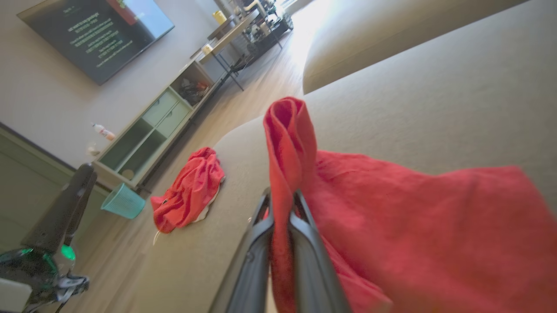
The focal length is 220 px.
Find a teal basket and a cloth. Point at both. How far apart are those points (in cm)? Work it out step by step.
Teal basket: pixel (123, 202), depth ≈ 166.5 cm
Cloth: pixel (391, 217), depth ≈ 15.0 cm
Gap in the image plane ≈ 131.0 cm
Depth gap = 166.5 - 15.0 = 151.5 cm
Straight-line distance = √(gap in the image plane² + depth gap²) = √(131.0² + 151.5²) = 200.3 cm
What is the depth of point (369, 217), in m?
0.16
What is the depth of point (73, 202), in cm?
18.3
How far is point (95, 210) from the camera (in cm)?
234.6
